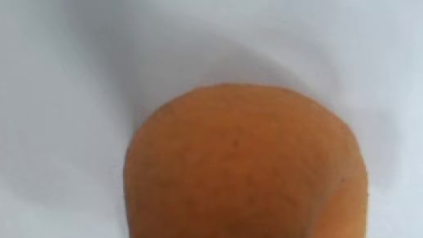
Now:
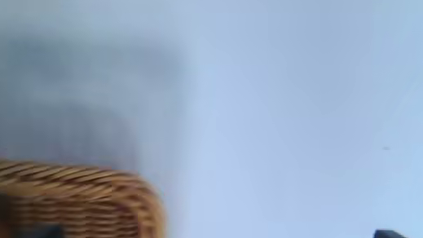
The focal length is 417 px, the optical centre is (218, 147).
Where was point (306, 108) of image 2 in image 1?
out of view
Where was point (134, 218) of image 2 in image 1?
out of view
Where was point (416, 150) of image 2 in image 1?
out of view
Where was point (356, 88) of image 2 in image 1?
out of view
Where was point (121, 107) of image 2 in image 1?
out of view
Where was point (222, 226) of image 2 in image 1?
[15, 121]
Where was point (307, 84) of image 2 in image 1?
out of view
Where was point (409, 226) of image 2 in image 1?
out of view
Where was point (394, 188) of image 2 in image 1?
out of view
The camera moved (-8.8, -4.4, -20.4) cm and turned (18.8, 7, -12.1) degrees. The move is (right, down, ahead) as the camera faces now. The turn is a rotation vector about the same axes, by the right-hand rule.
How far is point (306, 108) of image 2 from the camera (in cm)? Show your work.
In image 1: out of view, so can't triangulate
Depth ≈ 33.4 cm
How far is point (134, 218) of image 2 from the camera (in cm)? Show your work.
In image 1: out of view, so can't triangulate
Depth ≈ 33.0 cm
